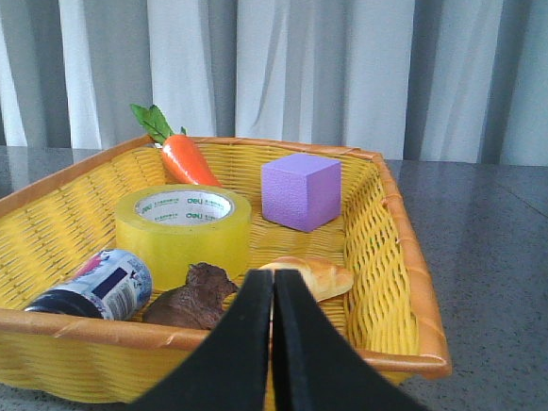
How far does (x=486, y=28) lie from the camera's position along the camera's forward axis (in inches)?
26.75

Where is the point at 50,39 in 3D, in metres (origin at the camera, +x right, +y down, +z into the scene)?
(-0.351, -0.261, 0.726)

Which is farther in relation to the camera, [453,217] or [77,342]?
[453,217]

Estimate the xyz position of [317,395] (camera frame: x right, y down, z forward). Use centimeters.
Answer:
(0.6, 2.5, 6.3)

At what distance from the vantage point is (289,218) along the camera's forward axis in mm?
467

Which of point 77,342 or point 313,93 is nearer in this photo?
point 77,342

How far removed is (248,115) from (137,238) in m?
0.439

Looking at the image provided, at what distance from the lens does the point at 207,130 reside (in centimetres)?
74.7

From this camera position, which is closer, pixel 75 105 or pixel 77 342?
pixel 77 342

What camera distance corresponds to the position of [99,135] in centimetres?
75.0

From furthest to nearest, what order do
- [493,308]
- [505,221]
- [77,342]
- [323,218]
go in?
1. [505,221]
2. [323,218]
3. [493,308]
4. [77,342]

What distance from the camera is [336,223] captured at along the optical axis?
0.484m

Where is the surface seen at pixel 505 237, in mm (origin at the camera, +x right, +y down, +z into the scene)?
(242, 33, 492)

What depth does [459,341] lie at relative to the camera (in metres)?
0.327

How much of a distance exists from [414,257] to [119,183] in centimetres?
30.8

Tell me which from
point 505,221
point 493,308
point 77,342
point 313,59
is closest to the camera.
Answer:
point 77,342

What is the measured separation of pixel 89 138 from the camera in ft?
2.482

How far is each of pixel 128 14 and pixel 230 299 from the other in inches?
22.13

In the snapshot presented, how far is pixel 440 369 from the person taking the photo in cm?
19.1

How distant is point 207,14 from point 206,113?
147 mm

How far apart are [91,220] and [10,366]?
0.196m

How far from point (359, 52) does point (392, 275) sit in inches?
19.54

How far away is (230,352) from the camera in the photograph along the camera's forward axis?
0.076 meters
